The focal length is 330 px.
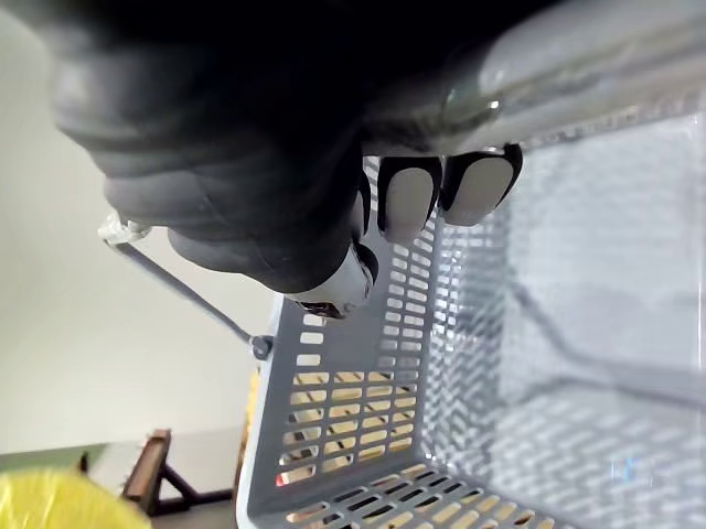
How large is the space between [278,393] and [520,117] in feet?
0.744

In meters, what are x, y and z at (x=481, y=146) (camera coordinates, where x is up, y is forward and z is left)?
(0.026, 0.067, -0.028)

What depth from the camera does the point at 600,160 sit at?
10.22 inches

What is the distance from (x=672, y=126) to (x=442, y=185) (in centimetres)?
25.9

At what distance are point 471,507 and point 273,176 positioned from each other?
0.289m

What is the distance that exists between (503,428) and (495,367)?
49 mm

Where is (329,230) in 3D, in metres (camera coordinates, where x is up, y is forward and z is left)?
(0.010, 0.074, 0.003)

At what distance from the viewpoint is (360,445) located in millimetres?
279

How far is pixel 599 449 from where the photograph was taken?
0.235 meters

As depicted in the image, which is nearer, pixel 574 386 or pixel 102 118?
pixel 102 118

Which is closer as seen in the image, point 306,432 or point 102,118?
point 102,118

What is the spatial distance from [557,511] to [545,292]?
162mm

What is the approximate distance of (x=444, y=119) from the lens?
63 mm

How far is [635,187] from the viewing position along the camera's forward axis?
239 millimetres

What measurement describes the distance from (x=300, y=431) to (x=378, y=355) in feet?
0.305

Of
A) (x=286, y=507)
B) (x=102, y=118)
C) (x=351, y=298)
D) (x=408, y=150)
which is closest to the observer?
(x=102, y=118)

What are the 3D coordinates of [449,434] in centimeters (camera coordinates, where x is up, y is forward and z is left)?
(-14.4, 30.1, -9.6)

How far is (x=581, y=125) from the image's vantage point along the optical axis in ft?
0.180

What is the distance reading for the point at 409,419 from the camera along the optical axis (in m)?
0.314

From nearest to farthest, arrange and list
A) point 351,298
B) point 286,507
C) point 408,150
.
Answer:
point 408,150, point 351,298, point 286,507

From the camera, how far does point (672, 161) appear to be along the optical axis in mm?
227

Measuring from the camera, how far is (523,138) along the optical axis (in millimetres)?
63

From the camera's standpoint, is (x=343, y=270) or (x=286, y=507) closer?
(x=343, y=270)
